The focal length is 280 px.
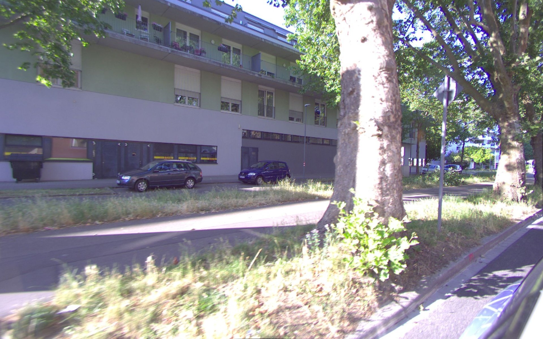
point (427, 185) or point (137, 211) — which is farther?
point (427, 185)

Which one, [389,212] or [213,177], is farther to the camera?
[213,177]

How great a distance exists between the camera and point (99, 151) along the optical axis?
1717 centimetres

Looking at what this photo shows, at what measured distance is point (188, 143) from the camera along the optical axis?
20.8 metres

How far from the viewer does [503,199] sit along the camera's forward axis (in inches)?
377

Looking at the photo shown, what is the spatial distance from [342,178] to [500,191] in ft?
31.2

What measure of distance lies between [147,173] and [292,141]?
1667 centimetres

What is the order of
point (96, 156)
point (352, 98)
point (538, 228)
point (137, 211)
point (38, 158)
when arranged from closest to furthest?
1. point (352, 98)
2. point (137, 211)
3. point (538, 228)
4. point (38, 158)
5. point (96, 156)

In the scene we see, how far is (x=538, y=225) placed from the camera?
289 inches

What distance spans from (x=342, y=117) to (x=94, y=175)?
17395mm

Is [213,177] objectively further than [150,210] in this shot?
Yes

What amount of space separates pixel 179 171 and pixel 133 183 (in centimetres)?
228

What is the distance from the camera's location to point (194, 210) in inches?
275

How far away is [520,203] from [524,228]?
3066 millimetres

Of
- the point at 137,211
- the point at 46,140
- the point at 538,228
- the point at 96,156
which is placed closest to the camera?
the point at 137,211

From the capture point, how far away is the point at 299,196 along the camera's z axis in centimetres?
956

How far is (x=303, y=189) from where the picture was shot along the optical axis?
394 inches

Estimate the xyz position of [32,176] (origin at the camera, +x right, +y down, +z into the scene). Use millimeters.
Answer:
(-12096, 495, 14430)

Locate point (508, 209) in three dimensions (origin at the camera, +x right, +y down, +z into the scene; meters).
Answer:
(6.85, 1.18, 8.01)

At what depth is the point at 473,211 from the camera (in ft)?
23.1

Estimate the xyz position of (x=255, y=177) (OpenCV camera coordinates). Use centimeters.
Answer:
(-77, 68, 1727)

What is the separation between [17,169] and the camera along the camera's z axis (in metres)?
14.0

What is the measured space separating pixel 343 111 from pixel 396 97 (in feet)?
2.39
